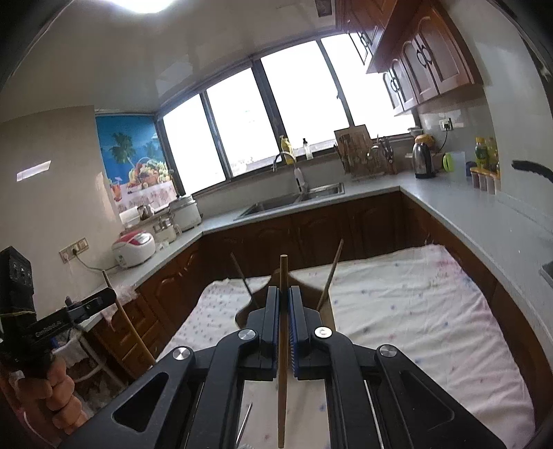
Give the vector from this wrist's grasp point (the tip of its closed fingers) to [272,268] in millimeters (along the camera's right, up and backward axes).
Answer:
(-58, -192, -1386)

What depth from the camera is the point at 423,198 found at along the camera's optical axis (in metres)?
0.774

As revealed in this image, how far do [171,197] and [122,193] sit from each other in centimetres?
67.3

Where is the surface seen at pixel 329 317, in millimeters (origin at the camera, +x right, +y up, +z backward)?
(76, -126, -308)

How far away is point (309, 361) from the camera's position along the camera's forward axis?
0.218 feet

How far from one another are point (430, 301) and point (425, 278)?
80 millimetres

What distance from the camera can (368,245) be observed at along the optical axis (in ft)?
4.196

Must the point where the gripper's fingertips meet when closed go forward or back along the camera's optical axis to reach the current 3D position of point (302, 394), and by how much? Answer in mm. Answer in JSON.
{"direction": "forward", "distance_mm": 151}

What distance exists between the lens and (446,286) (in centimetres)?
36.4

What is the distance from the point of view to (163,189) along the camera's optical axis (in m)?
2.026

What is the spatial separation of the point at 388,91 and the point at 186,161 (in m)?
2.159

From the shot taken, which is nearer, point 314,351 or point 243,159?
point 314,351

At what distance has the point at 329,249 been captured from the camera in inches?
53.40

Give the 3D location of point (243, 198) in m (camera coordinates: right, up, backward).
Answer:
(-0.355, 0.368, -2.008)

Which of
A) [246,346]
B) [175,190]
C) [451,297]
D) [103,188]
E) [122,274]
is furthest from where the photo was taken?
[175,190]

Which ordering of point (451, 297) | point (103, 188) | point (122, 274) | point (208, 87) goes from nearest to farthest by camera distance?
point (451, 297), point (122, 274), point (103, 188), point (208, 87)

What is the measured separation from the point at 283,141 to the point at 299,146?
17.6 centimetres

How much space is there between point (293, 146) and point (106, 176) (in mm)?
1663

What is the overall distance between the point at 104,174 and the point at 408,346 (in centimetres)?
203.1

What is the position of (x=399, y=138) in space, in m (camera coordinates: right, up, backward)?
(1.002, 0.829, -1.451)

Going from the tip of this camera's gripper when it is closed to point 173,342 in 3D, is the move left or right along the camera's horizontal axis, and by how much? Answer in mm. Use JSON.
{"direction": "left", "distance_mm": 301}

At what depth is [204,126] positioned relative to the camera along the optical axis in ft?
6.339

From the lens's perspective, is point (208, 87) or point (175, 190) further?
point (175, 190)

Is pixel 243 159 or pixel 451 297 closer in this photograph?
pixel 451 297

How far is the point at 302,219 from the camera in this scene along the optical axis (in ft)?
4.314

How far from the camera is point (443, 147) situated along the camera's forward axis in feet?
3.691

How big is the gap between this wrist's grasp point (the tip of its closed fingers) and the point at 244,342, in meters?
0.059
